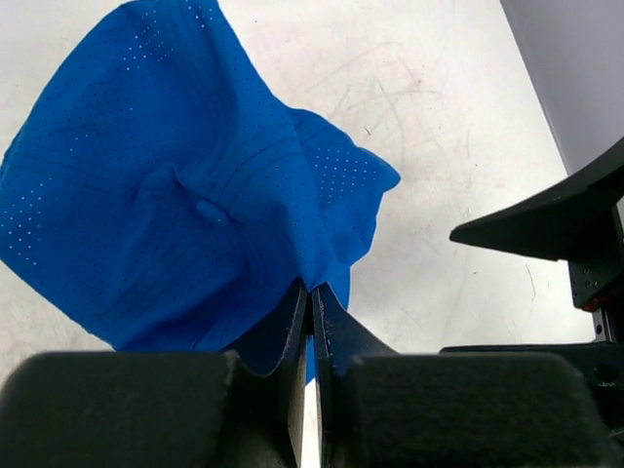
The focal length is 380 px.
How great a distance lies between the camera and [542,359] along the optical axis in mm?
34

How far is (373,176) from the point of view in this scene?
7.68 inches

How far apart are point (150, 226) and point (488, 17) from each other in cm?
60.9

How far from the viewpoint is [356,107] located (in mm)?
492

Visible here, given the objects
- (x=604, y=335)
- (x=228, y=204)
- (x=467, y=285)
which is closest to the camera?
(x=228, y=204)

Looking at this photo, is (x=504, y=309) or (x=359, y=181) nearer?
(x=359, y=181)

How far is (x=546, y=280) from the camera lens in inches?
22.21

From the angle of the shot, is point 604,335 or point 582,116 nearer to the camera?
point 604,335

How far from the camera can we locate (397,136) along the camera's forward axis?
50.7cm

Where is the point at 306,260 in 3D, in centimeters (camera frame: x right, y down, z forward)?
(-0.3, 0.8, 14.9)

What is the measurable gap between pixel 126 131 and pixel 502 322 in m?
0.530

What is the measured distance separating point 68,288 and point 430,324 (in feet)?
1.415

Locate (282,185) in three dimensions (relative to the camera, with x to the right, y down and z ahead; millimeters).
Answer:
(-13, -23, 161)

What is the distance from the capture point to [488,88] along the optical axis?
55.7cm

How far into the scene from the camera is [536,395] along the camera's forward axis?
3.1cm

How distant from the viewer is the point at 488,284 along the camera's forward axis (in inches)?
21.01

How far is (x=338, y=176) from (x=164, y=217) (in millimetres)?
87
